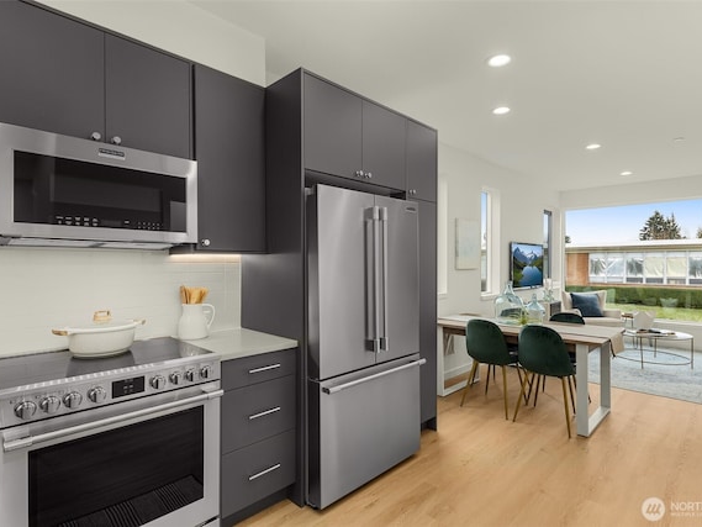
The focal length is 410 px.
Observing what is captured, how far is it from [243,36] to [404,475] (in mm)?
3013

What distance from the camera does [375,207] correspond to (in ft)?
8.13

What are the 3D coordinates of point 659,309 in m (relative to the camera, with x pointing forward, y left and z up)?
(7.00, -5.34, -0.79)

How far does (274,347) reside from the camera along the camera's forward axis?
7.27 ft

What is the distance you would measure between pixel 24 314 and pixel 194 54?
1.69 metres

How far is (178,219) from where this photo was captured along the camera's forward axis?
7.03 ft

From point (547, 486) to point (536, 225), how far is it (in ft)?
16.7

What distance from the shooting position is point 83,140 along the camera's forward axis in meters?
1.84

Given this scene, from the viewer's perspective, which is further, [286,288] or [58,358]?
[286,288]

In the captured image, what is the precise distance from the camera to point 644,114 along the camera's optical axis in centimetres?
382

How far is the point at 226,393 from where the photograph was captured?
6.71 feet

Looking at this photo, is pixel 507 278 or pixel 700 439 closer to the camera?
pixel 700 439

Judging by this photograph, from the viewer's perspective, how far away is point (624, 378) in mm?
4751

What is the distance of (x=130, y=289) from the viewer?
90.5 inches

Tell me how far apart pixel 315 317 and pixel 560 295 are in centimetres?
626

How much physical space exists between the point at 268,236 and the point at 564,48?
2312mm

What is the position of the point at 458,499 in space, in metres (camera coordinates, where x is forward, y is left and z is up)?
(2.37, -0.62, -1.36)

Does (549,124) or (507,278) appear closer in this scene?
(549,124)

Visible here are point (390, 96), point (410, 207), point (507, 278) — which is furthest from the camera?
point (507, 278)

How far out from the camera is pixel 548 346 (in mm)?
3244

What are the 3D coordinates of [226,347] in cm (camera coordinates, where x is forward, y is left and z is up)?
(219, 65, -44)

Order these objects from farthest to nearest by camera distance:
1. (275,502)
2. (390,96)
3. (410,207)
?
(390,96)
(410,207)
(275,502)

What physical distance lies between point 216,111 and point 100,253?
99 cm
